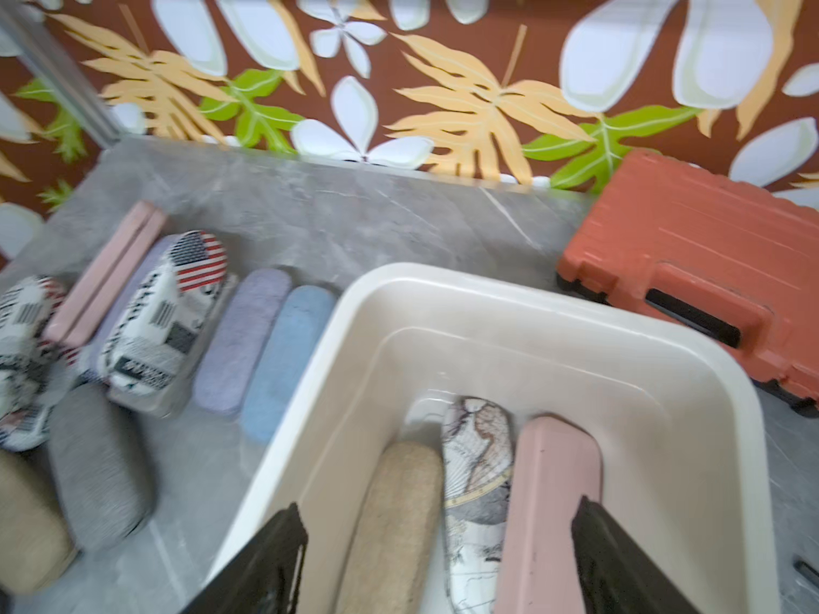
Question: If the pink case at [545, 504] had to be moved to sit on the centre marker, should it go right or left?
Answer: left

Question: Sorting the image centre and the pink case at [545, 504] by x ascending, which comes first, the object or the centre?
Answer: the centre

